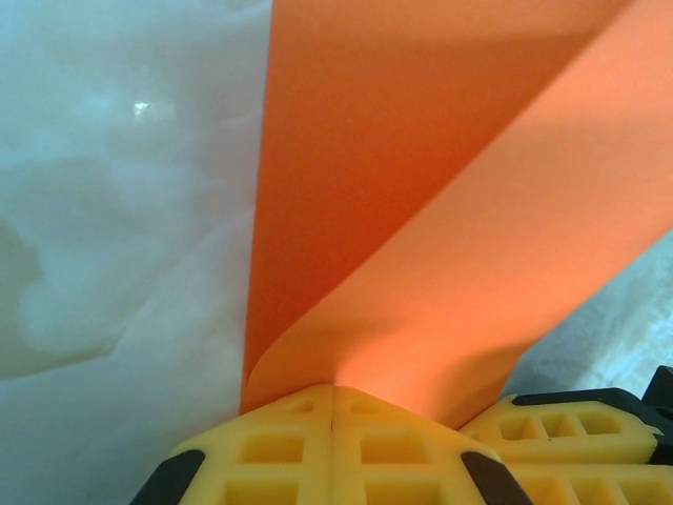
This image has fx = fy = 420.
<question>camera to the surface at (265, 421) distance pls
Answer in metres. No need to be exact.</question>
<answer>about 0.07 m</answer>
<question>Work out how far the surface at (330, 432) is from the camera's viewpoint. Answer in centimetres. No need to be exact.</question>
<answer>about 7 cm</answer>
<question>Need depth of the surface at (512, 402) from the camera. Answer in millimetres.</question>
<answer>about 129 mm</answer>
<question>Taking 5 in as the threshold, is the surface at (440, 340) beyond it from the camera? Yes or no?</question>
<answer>no</answer>
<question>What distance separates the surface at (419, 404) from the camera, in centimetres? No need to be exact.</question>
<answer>about 11 cm</answer>
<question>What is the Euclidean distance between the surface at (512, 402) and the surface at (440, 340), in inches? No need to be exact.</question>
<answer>about 2 in</answer>
